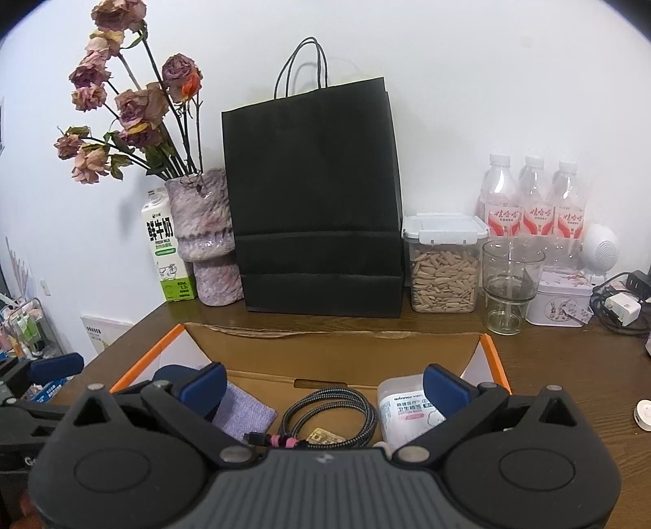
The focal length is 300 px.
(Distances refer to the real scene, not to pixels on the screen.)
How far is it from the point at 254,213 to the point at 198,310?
22.0 centimetres

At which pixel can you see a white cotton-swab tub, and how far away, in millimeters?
[402,407], 219 millimeters

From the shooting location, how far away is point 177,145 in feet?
1.41

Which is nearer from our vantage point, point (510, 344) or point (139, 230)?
point (510, 344)

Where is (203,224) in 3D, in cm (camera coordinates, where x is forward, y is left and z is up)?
(45.1, 19.7, 11.3)

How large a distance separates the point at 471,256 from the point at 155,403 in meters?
0.39

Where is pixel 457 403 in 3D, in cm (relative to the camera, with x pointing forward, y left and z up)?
(9.8, -4.8, -4.0)

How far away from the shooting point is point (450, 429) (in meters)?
0.06

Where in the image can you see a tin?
(563, 299)

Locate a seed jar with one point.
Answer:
(443,265)

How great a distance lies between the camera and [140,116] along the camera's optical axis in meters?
0.30

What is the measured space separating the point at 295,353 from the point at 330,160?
24.4cm

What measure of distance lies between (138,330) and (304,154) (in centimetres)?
42.1

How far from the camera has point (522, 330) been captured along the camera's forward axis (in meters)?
0.35

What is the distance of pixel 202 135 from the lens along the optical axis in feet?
1.63

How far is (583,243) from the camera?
35.2 centimetres

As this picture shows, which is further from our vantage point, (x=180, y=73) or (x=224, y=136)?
(x=224, y=136)

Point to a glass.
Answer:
[510, 285]

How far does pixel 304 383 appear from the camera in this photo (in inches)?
12.54

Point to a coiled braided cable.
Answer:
(329,411)

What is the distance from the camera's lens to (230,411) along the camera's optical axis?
25.6cm

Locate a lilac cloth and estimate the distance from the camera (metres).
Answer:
(243, 411), 0.263 metres

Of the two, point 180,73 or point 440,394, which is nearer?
point 440,394
